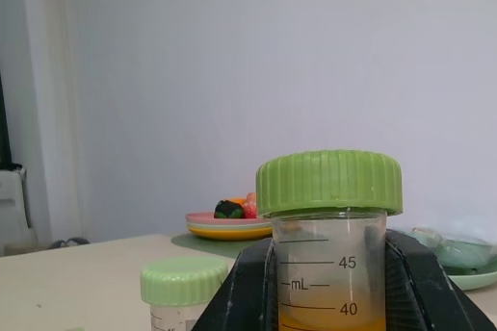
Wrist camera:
Confirm or deny: the green cap at (336, 177) is wider than 3 cm.
[A] No
[B] Yes

[A] No

Tell me the actual length of the green cap at (336, 177).
[A] 3.3 cm
[B] 15.8 cm
[C] 5.6 cm
[D] 9.4 cm

[A] 3.3 cm

What's the distance to the green cap at (336, 177) from the camera position?
[A] 7.9 cm
[B] 15.8 cm

[A] 7.9 cm

